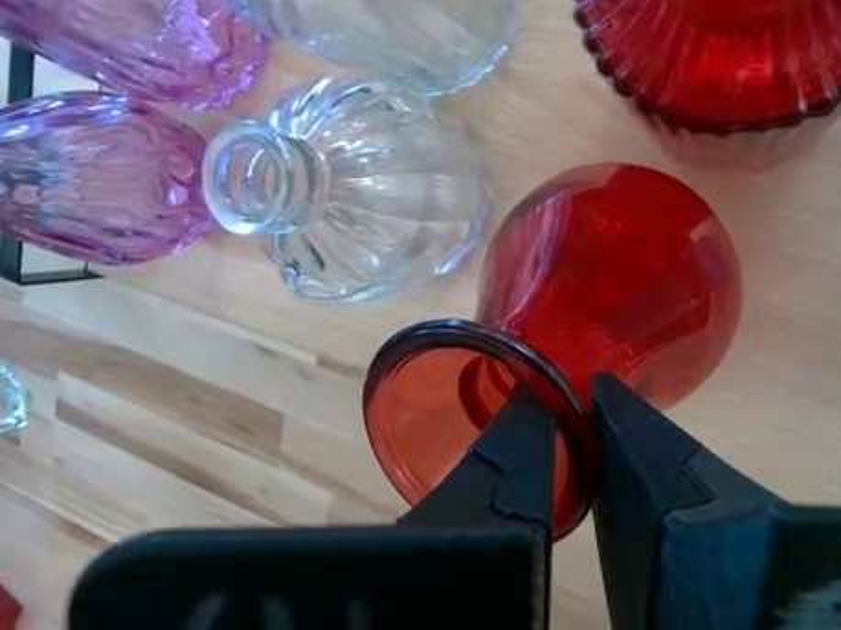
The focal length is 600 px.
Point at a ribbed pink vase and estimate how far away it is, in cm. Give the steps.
Location: (72, 169)
Endpoints: (63, 94), (63, 254)
Apparent span = 254 - 94 = 160 px
Real span ≈ 5.2 cm
Distance = focal length × real span / apparent span = 600 × 5.2 / 160 = 19.5 cm
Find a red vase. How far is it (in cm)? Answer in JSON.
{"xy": [592, 291], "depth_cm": 11.6}
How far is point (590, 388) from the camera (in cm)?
9.9
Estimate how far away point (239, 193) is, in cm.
14.3
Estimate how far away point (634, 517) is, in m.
0.067
